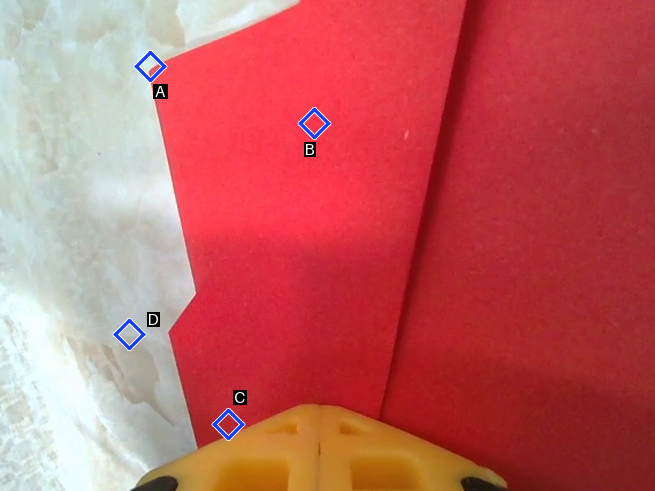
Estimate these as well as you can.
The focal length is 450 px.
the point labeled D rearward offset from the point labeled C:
1 in
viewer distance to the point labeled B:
3 in
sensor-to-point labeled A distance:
4 in
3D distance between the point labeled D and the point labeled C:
2 in
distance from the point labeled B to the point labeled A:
2 in
